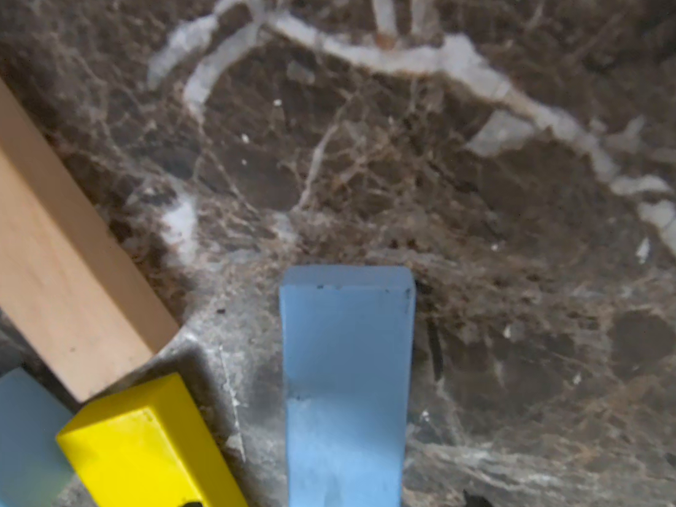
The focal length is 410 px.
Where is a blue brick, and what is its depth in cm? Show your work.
Position in the image: (346, 393)
Edges: (285, 394), (408, 397)
Size in pixels = √((408 - 285)² + (397 - 394)²) = 123 px
Physical size ≈ 2.8 cm
Depth = focal length × physical size / size in pixels = 410 × 2.8 / 123 = 9.3 cm
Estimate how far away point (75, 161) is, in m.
0.10
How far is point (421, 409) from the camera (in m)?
0.11
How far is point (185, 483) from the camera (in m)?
0.10
